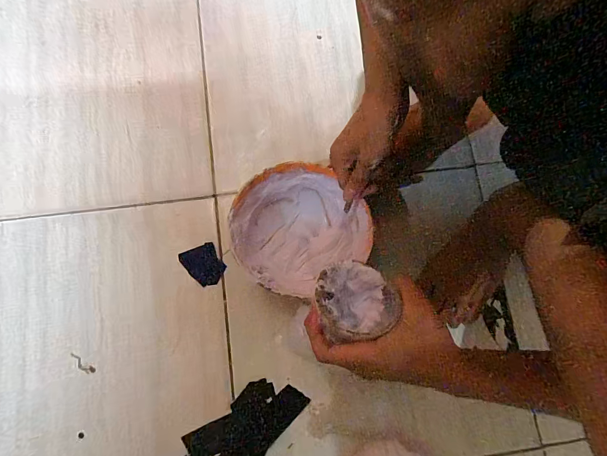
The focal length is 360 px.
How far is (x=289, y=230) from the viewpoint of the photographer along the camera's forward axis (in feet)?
1.684

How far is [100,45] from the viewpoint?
23.13 inches

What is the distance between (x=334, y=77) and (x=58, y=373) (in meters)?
0.595

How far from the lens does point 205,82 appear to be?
23.41 inches

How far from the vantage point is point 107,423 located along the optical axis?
18.57 inches

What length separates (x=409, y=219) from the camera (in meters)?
0.515

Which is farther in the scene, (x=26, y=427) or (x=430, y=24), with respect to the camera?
(x=26, y=427)

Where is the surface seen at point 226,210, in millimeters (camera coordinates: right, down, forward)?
(-113, -25, 527)

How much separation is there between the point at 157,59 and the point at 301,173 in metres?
0.341

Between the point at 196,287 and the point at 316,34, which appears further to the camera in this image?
the point at 316,34

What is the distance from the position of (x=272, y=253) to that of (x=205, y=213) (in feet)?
0.384

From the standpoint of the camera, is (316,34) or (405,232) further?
(316,34)

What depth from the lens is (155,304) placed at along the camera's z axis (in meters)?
0.502

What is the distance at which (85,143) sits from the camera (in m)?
0.559

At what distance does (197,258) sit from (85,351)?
7.54 inches

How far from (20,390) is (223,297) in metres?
0.285

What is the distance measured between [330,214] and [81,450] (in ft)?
1.456

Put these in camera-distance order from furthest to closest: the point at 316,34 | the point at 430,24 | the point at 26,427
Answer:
the point at 316,34
the point at 26,427
the point at 430,24

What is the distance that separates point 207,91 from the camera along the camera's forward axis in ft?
1.961

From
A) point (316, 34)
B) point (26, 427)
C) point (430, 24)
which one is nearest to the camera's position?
point (430, 24)

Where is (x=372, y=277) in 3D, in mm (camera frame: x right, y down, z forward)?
(70, 50, 365)

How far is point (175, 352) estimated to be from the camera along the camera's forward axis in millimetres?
491

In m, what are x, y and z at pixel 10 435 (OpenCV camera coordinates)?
(-0.373, 0.264, 0.458)
